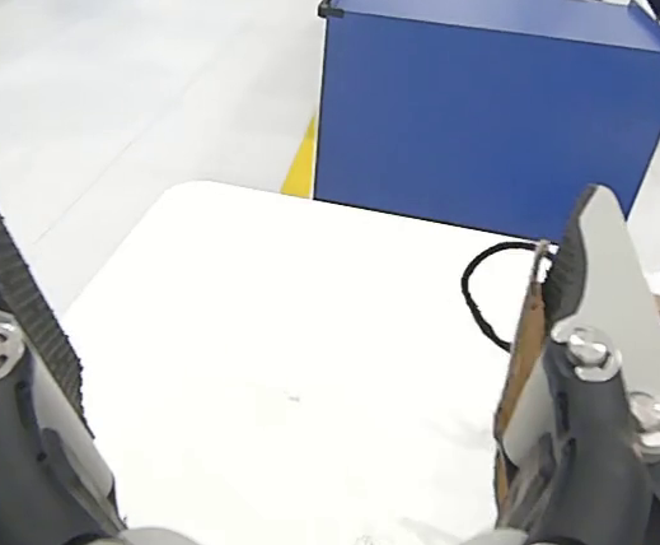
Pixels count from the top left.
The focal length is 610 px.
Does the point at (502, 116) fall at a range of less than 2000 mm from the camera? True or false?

true

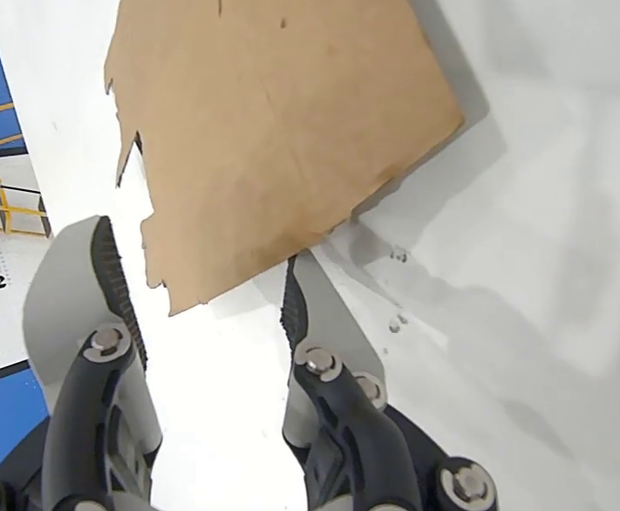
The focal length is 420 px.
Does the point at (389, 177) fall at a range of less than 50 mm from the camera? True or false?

false

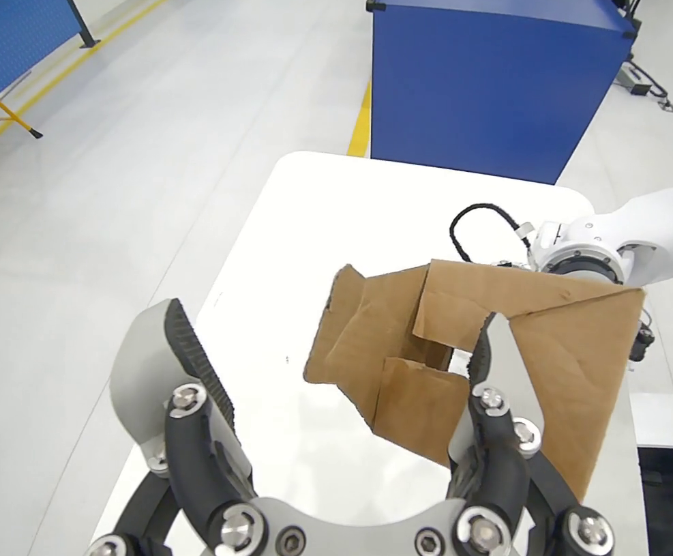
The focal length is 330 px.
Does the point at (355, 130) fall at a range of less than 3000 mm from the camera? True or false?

true

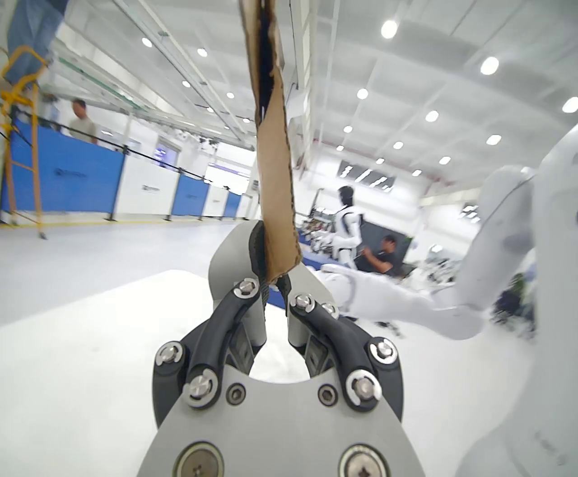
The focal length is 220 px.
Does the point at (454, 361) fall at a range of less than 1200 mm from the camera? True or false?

false

